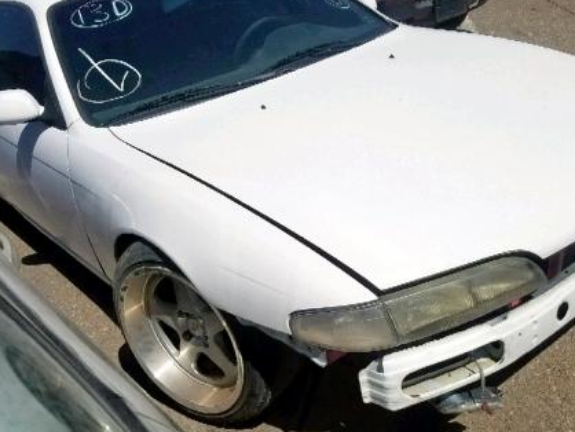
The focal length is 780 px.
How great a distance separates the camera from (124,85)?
10.1 ft

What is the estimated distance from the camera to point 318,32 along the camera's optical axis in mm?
3510

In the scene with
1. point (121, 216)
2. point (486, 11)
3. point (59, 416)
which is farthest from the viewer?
point (486, 11)

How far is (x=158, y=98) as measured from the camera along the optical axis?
3038 millimetres

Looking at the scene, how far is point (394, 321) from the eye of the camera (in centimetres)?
204

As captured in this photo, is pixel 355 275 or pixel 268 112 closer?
pixel 355 275

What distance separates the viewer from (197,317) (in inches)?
105

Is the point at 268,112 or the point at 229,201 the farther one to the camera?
the point at 268,112

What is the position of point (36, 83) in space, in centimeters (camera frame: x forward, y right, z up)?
(330, -106, 56)

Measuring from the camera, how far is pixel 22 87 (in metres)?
3.42

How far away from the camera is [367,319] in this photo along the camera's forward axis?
2.04m

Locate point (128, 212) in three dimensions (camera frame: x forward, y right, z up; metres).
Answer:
(2.63, -0.53, 0.01)

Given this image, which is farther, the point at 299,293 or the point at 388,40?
the point at 388,40

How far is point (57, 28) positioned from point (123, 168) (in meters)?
0.94

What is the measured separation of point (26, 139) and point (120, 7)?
2.25ft

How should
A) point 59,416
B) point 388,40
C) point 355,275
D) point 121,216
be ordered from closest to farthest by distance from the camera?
point 59,416, point 355,275, point 121,216, point 388,40

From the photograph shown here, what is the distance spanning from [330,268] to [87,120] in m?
1.34

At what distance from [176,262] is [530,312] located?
1063mm

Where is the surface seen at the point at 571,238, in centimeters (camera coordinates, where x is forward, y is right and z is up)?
(224, 82, -6)

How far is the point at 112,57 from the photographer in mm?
3134

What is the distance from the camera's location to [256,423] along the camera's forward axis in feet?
8.82

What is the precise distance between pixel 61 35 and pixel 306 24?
107 cm

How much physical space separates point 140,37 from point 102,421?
2192mm
